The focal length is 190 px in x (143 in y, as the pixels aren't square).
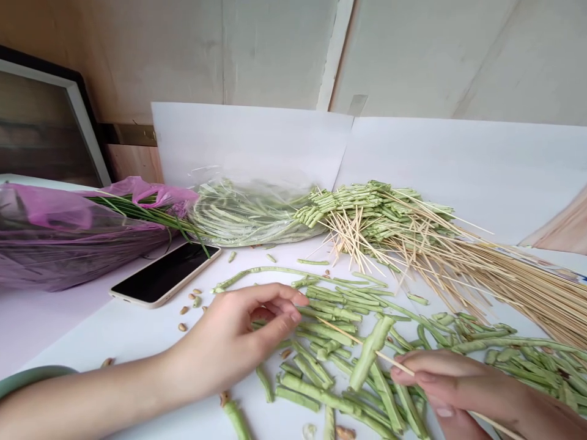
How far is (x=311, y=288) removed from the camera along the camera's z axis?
0.963ft

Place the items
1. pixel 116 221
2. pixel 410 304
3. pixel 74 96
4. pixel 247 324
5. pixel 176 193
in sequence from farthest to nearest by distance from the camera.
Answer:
1. pixel 74 96
2. pixel 176 193
3. pixel 410 304
4. pixel 116 221
5. pixel 247 324

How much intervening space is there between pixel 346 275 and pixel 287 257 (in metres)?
0.110

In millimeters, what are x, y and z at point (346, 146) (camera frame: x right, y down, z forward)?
(125, -241, 479)

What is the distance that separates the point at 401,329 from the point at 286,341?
0.145 meters

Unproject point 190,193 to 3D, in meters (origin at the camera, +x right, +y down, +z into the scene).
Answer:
(-0.207, -0.072, 0.356)

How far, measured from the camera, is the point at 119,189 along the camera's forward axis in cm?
33.9

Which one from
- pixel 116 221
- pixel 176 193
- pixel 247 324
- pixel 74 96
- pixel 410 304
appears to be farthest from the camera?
pixel 74 96

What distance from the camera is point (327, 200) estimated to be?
1.343 feet

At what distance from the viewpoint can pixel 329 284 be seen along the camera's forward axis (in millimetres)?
308

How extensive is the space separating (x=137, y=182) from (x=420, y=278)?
600 mm

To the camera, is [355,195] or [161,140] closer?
[355,195]

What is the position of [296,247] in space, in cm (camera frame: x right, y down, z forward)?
(0.5, 7.8, 41.5)

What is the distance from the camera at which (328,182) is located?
0.515 meters

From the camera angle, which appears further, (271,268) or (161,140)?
(161,140)

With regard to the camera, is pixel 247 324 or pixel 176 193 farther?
pixel 176 193

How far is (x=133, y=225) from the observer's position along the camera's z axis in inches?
9.85

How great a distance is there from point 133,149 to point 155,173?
0.105m

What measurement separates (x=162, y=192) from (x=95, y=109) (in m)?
0.472

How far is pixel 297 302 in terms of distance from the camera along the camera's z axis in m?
0.185

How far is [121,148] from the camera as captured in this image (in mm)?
508

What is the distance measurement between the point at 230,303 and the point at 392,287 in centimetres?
27.9

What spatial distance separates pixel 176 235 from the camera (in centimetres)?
34.3
